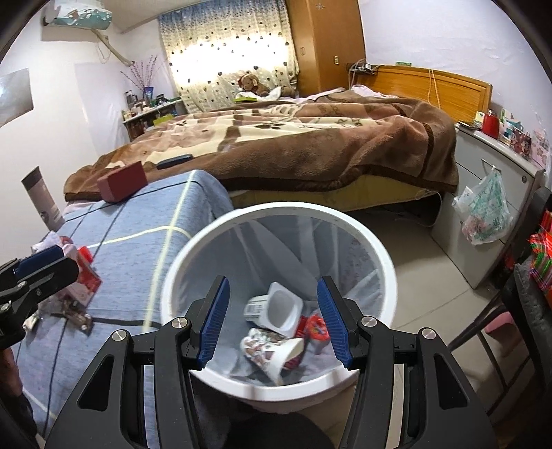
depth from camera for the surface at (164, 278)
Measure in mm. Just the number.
219
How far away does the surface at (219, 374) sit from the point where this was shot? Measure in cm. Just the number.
13.0
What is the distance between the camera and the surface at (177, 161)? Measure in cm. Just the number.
69.7
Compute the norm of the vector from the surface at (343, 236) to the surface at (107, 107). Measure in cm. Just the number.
251.8
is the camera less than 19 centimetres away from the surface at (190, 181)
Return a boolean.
False
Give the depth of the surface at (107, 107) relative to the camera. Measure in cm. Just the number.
145.3
